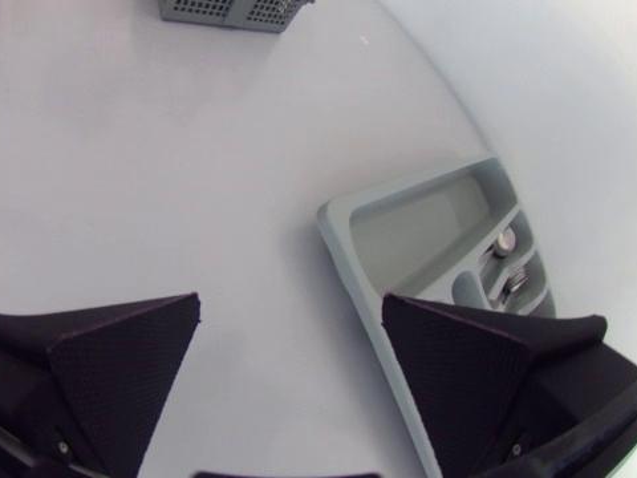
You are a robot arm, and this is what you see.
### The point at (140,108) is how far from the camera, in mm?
165 mm

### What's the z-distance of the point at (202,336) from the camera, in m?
0.148 m

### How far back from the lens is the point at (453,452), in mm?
57 mm

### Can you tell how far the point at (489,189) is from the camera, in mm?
406 mm

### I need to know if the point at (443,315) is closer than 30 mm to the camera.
no

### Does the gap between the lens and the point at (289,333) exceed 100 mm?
yes

